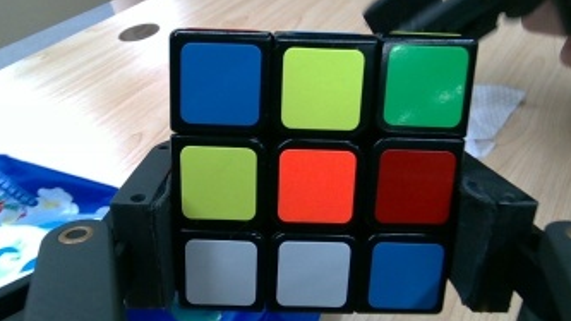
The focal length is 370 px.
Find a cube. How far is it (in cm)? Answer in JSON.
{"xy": [316, 177], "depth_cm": 8.0}
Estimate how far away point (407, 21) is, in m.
0.207
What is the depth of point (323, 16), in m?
0.408
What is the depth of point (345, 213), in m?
0.082
